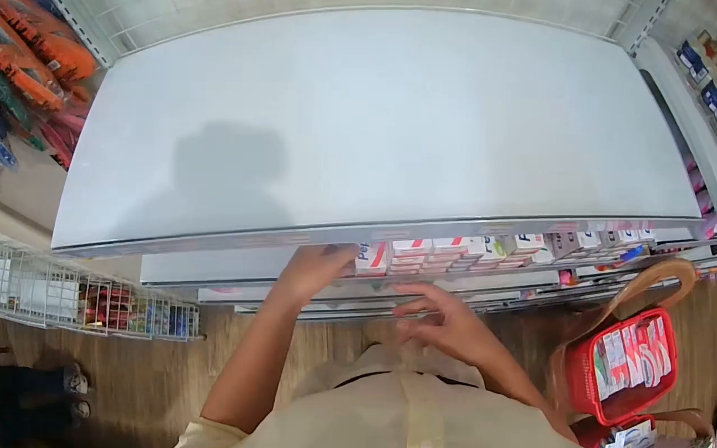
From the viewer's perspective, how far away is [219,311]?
4.552ft

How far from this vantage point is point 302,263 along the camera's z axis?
425 mm

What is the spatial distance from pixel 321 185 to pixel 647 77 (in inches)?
22.89

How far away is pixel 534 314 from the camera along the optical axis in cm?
131.9

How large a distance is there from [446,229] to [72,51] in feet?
1.951

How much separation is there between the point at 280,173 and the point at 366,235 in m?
0.102

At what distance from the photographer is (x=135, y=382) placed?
1.241 metres

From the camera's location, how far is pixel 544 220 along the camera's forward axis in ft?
1.004

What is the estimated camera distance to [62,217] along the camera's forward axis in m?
0.328

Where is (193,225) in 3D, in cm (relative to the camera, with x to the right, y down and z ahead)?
(-16.4, -0.1, 31.5)

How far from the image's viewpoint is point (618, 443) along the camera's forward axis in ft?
1.885

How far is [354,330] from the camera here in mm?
1373

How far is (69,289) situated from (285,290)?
27.72 inches

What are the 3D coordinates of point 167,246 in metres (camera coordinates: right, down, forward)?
(-0.196, 0.020, 0.314)

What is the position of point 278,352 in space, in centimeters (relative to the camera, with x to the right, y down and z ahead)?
(-9.5, 15.1, 38.0)

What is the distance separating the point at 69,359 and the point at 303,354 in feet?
4.295

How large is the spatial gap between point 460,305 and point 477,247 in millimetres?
77

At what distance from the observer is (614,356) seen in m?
0.750
